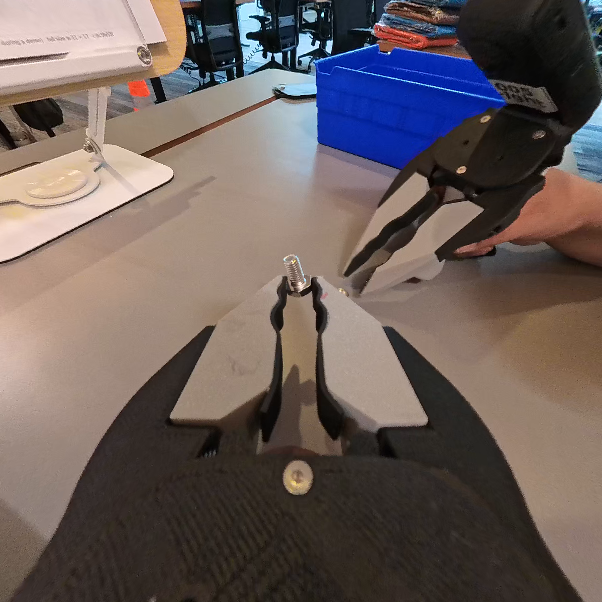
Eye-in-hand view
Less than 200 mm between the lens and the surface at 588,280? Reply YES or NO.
NO

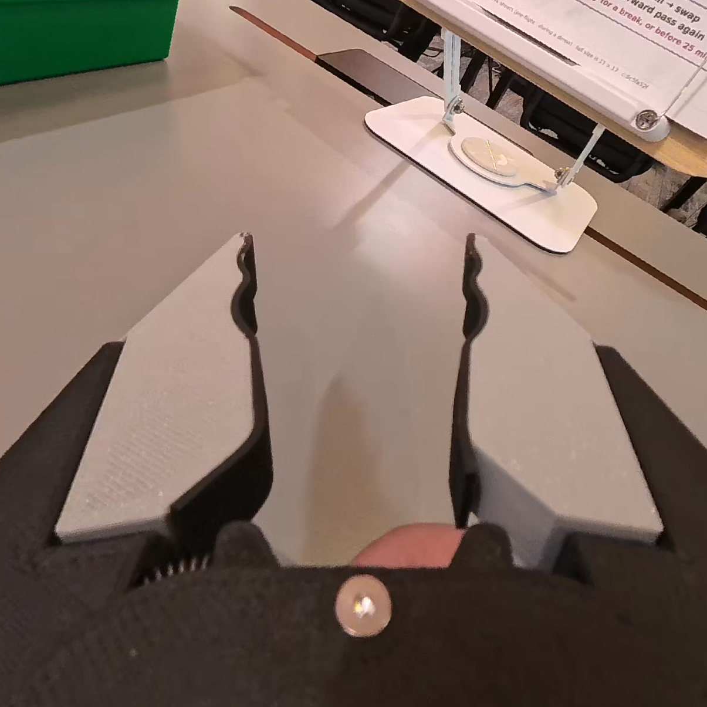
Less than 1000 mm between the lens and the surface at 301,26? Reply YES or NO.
YES

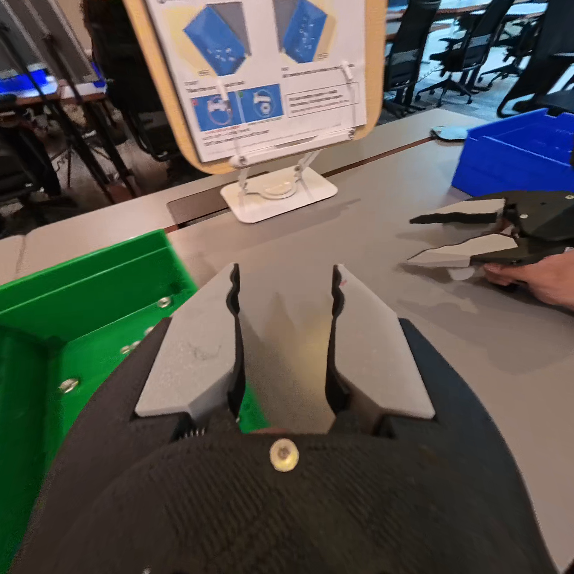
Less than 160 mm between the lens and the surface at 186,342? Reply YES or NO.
YES

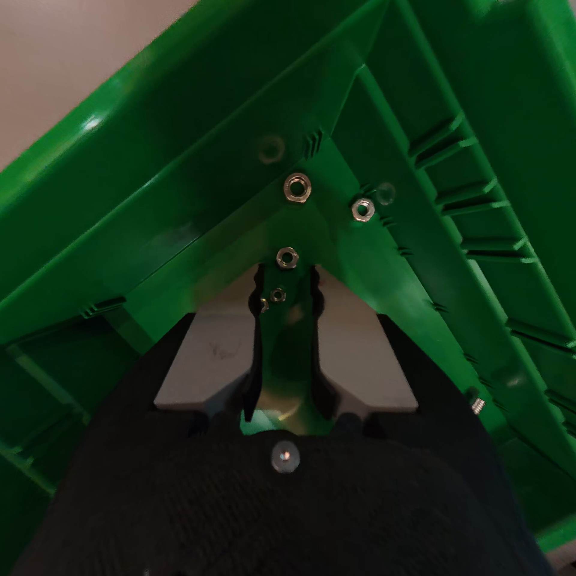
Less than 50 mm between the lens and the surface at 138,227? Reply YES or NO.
NO

